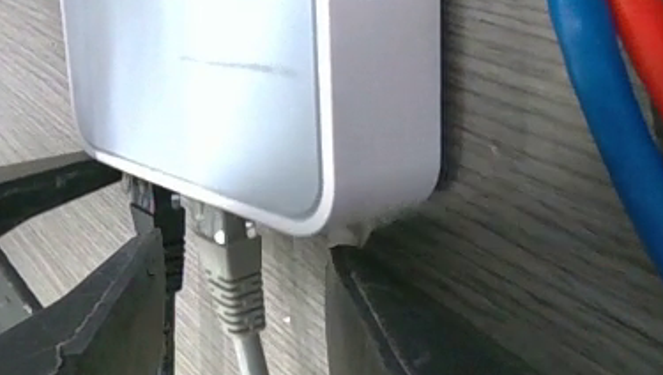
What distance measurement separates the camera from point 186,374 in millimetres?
232

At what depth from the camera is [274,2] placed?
111 millimetres

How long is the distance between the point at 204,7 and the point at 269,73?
0.02 m

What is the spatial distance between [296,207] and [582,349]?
0.05 m

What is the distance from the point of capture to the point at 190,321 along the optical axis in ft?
0.72

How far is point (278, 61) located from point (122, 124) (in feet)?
0.20

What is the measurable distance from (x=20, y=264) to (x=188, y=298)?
0.19 m

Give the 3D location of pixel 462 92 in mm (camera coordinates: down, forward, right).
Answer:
(-15, 121, 20)

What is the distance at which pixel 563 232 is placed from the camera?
113 mm

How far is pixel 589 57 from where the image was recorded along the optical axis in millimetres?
92

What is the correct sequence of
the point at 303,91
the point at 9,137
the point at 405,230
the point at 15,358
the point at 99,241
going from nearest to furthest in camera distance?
the point at 15,358 → the point at 303,91 → the point at 405,230 → the point at 99,241 → the point at 9,137

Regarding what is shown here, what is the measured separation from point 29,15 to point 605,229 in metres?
0.23

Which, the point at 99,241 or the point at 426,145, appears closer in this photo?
the point at 426,145

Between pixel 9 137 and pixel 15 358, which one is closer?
pixel 15 358

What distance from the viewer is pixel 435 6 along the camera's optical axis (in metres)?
0.11

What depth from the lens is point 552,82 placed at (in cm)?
10.7

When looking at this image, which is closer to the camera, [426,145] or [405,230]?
[426,145]

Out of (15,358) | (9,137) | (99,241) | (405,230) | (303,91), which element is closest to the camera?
(15,358)

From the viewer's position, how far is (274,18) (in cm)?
11.2

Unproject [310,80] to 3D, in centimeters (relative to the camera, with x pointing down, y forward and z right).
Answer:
(-1.5, 10.8, -0.3)

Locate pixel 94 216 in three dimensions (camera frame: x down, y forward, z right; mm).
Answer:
(10, 264, -84)

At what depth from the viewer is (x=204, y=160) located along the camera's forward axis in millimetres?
135
